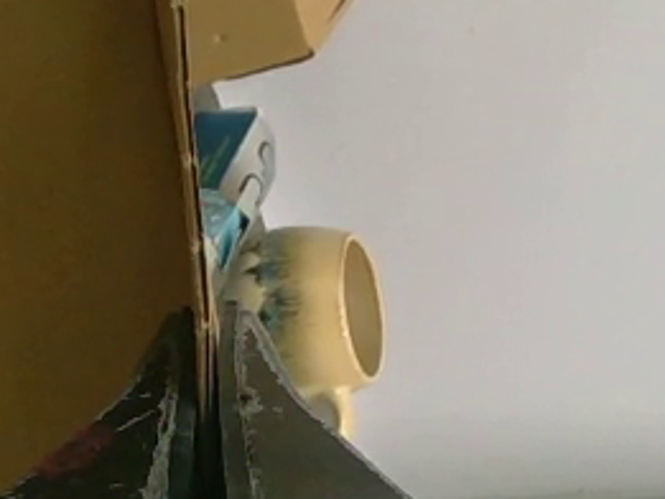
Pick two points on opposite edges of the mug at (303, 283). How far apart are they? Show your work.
Actual span ≈ 10.6 cm
Endpoints: (263, 232), (376, 375)
Apparent span = √((376 − 263)² + (375 − 232)²) = 182 px
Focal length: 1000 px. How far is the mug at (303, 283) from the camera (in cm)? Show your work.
Depth = focal length × actual span ÷ apparent span = 1000 × 10.6 ÷ 182 = 58.2 cm
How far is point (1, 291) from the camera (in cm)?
17.0
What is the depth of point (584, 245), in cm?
68.5
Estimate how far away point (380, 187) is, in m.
0.699
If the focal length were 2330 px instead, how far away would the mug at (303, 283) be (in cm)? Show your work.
Depth = focal length × actual span ÷ apparent span = 2330 × 10.6 ÷ 182 = 135.7 cm
